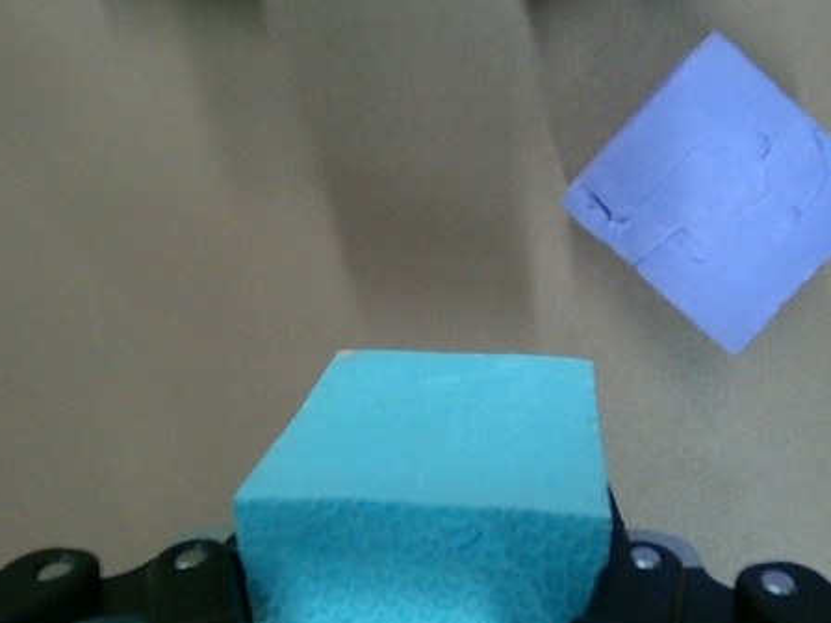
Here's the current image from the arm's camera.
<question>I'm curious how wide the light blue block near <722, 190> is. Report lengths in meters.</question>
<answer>0.062 m.</answer>
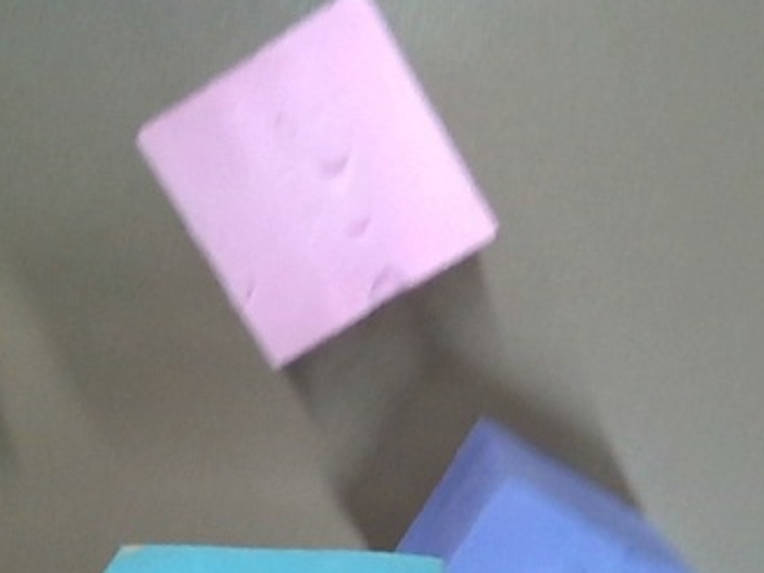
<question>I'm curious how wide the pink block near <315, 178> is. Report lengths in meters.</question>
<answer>0.060 m.</answer>
